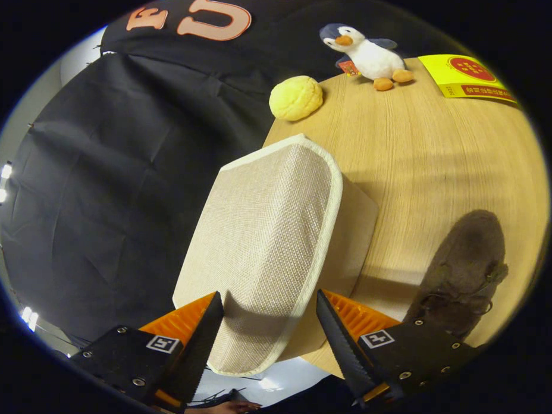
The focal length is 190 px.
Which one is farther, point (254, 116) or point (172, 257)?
point (254, 116)

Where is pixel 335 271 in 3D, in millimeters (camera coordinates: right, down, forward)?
(63, 77, 188)

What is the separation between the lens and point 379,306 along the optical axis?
0.647 feet

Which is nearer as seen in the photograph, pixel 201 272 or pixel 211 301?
pixel 211 301

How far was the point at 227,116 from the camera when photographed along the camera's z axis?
90.3 centimetres

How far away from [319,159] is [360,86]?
0.427 m

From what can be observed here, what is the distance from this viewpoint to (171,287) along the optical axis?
0.743 m

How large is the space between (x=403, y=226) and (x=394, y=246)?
1.30 inches

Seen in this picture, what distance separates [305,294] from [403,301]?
157mm

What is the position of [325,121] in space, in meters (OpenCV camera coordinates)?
(0.127, -0.249, 0.438)

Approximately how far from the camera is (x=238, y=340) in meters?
0.110

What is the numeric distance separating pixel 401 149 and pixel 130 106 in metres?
1.055

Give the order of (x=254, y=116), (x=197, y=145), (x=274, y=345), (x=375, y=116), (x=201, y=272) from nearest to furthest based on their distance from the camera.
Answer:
(x=274, y=345) < (x=201, y=272) < (x=375, y=116) < (x=197, y=145) < (x=254, y=116)

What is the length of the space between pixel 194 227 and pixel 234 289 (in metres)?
0.786

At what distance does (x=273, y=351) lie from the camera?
0.376 ft

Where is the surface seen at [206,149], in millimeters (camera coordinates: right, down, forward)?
(-333, -328, 871)

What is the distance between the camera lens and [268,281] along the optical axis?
0.406 ft

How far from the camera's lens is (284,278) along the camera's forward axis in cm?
12.8

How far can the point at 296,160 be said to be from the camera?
14.8 centimetres

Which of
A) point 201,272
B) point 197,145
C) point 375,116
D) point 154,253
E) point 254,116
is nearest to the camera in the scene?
point 201,272

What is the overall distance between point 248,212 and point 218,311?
97mm

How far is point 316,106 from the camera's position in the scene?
1.486 feet
